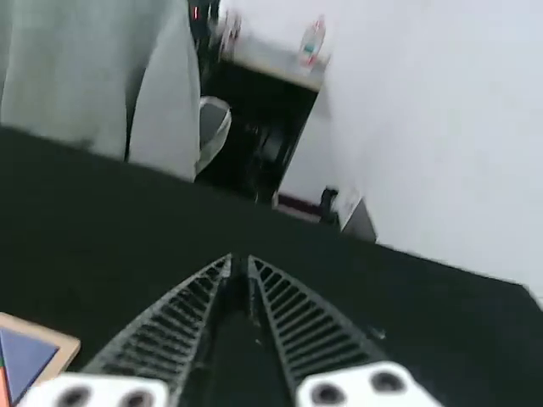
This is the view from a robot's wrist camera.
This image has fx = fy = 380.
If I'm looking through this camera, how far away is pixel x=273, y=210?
Pixel x=273, y=210 is at a depth of 0.520 m.

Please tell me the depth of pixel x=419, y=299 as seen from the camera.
In camera coordinates, pixel x=419, y=299 has a depth of 0.460 m.

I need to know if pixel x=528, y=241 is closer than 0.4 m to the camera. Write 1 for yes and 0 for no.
0

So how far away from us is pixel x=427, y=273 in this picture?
Pixel x=427, y=273 lies at roughly 0.511 m from the camera.

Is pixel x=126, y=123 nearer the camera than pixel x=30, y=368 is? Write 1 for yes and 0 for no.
0

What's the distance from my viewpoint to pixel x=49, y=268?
Pixel x=49, y=268 lies at roughly 0.338 m from the camera.

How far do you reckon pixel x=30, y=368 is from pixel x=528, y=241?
Between pixel x=30, y=368 and pixel x=528, y=241, the distance is 0.896 m.

